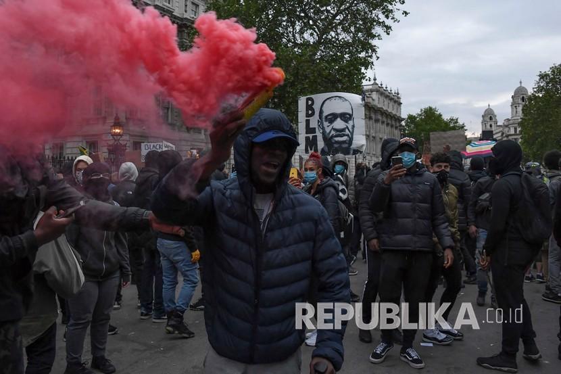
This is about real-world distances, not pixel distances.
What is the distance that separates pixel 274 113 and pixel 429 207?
286 centimetres

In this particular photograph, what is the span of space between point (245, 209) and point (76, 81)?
980mm

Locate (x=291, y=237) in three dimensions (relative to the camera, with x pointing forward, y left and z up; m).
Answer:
(2.27, -0.06, -0.26)

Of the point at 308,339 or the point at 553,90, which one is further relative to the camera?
the point at 553,90

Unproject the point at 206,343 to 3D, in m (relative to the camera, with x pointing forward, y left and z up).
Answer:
(5.14, 0.87, -1.85)

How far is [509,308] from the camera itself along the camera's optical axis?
4277mm

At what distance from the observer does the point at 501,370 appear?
432cm

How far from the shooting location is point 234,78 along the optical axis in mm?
1592

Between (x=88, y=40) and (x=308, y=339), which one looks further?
(x=308, y=339)

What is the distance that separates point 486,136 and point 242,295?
18394 mm

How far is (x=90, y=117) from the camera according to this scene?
177 centimetres

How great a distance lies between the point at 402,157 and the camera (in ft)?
14.8

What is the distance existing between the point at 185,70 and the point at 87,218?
1287 millimetres

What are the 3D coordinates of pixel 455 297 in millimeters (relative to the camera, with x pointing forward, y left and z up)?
(5121, -2057, -1297)

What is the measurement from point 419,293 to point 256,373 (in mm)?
2731

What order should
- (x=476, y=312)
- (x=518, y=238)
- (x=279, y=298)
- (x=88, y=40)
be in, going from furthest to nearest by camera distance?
(x=476, y=312)
(x=518, y=238)
(x=279, y=298)
(x=88, y=40)

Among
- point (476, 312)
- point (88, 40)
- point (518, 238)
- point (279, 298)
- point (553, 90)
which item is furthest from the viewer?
point (553, 90)

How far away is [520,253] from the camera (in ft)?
14.1

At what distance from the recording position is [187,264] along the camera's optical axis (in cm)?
530

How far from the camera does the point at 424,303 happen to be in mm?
4668

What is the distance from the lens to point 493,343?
16.5 feet

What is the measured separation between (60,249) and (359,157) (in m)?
70.7

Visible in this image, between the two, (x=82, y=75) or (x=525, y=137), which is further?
(x=525, y=137)
